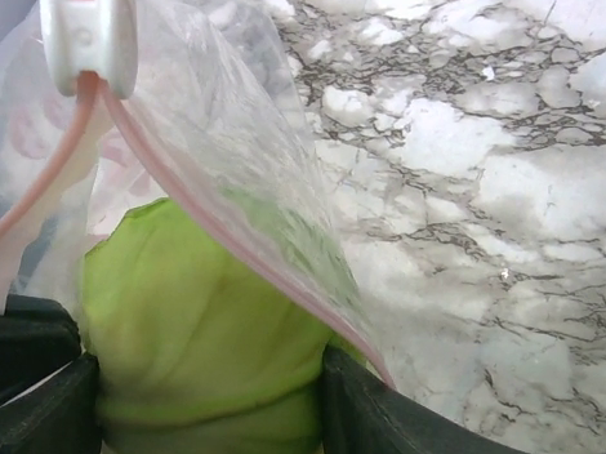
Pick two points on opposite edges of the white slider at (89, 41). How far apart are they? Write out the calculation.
Real size ≈ 1.6 cm
Endpoints: (43, 41), (137, 41)
Size in the image = 137 - 43 = 94 px
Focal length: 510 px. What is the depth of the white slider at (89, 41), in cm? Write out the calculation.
Distance from the camera = focal length * real size / size in the image = 510 * 1.6 / 94 = 8.7 cm
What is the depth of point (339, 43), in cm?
33.2
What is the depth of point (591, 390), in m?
0.24
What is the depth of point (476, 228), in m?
0.28
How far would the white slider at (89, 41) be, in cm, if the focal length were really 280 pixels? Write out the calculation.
Distance from the camera = focal length * real size / size in the image = 280 * 1.6 / 94 = 4.8 cm
